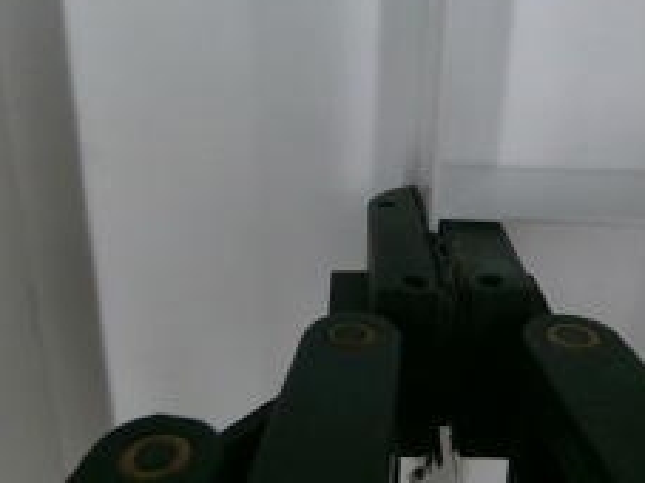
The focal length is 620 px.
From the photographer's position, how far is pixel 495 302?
75mm

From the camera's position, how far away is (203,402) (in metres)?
0.170

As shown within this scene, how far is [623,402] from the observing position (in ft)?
0.192

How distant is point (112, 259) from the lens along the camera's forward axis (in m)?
0.148

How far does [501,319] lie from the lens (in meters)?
0.075
